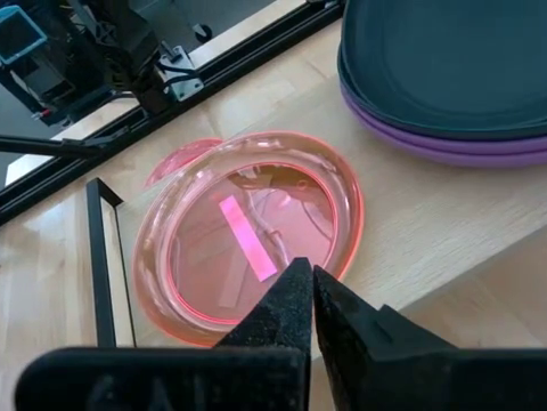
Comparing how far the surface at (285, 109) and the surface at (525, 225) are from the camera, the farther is the surface at (285, 109).
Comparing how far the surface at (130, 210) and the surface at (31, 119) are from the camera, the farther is the surface at (31, 119).
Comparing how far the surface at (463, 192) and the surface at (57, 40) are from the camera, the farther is the surface at (57, 40).
